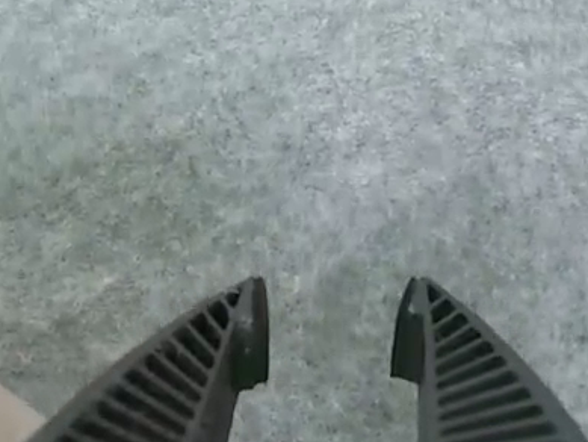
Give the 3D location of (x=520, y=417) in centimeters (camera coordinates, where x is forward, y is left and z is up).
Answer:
(8.6, -2.8, -2.4)

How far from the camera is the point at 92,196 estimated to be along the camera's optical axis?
9.06 inches

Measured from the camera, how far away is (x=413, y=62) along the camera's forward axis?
0.250 metres

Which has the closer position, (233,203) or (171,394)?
(171,394)

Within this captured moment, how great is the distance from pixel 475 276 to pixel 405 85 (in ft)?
0.246

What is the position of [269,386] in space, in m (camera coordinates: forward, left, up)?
(0.201, 0.007, -0.047)

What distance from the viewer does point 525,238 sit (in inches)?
8.58

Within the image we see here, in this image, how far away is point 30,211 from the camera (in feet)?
0.749

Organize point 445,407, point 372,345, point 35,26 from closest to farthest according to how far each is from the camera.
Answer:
point 445,407, point 372,345, point 35,26

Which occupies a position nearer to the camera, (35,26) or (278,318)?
(278,318)

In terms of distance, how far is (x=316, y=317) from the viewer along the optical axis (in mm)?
209

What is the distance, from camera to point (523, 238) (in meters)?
0.218

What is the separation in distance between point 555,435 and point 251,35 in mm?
206

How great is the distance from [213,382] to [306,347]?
98 millimetres

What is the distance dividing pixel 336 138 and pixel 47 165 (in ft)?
0.327

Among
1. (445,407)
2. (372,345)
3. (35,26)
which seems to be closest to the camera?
(445,407)

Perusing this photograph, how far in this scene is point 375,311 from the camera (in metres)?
0.209

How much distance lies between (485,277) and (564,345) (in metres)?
0.029

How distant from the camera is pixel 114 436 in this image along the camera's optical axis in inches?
3.77

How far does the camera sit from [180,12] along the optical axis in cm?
26.4

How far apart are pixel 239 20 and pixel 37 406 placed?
0.153 metres

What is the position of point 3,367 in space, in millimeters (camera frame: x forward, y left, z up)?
(206, 85, -43)

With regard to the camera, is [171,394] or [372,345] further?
[372,345]
